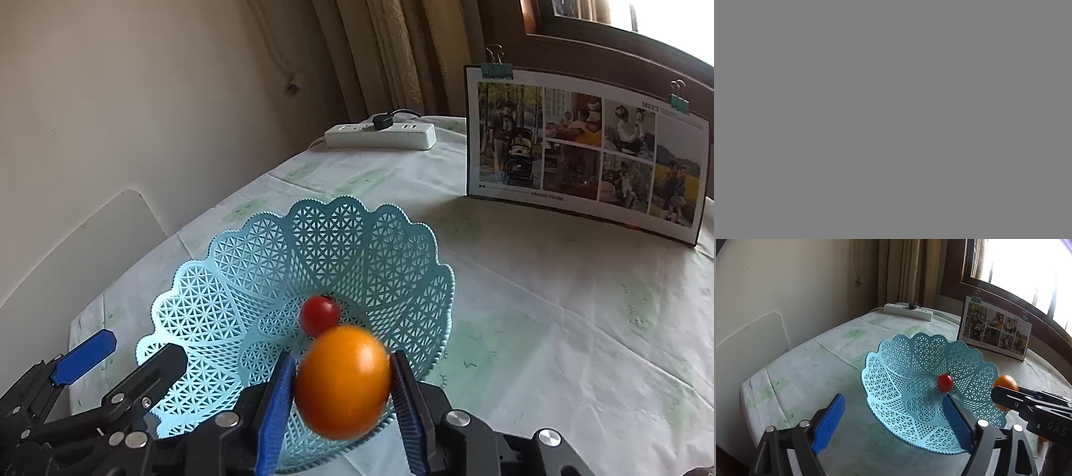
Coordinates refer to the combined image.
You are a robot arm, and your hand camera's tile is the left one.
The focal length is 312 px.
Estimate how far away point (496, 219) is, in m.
0.271
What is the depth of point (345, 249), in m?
0.255
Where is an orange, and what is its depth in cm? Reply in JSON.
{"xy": [342, 381], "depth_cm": 9.6}
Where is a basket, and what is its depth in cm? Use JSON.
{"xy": [224, 270], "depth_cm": 25.9}
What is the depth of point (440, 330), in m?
0.146
